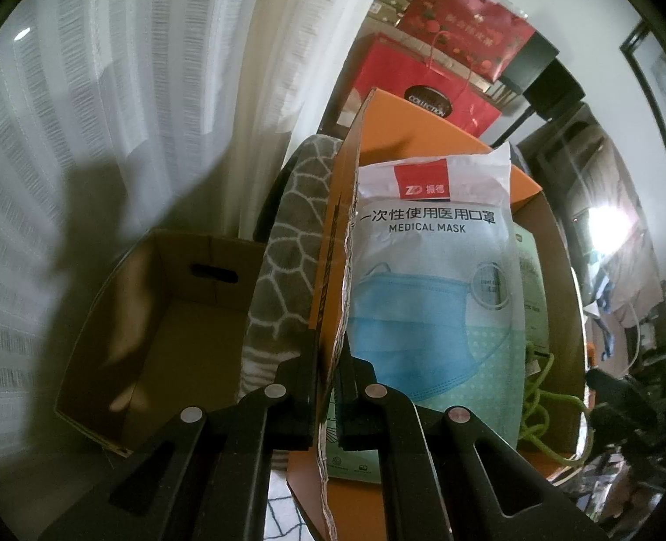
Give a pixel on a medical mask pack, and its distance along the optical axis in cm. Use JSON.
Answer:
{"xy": [431, 286], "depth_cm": 17.2}

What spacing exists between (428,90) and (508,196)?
415mm

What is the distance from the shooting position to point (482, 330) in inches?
5.95

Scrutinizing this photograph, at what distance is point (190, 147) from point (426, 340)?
29.4 centimetres

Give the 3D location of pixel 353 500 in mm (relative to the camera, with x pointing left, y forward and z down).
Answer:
(-13, 116, 135)

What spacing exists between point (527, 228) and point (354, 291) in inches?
9.63

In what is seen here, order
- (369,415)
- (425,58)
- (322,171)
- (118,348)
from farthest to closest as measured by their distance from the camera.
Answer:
1. (425,58)
2. (118,348)
3. (322,171)
4. (369,415)

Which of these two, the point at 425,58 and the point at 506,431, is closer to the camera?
the point at 506,431

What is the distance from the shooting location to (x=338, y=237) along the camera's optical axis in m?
0.130

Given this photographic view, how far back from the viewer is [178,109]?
0.196 metres

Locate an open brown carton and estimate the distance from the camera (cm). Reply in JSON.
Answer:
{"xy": [160, 329], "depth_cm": 40.5}

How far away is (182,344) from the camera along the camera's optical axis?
1.351ft

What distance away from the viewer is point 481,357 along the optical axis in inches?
5.66

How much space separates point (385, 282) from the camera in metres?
0.186

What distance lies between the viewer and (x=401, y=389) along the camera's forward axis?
14.9 centimetres

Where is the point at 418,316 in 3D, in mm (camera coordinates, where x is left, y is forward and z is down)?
(-55, 166, 29)

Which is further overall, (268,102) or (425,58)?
(425,58)

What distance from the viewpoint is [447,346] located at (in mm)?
152

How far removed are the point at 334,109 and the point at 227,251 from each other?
421mm
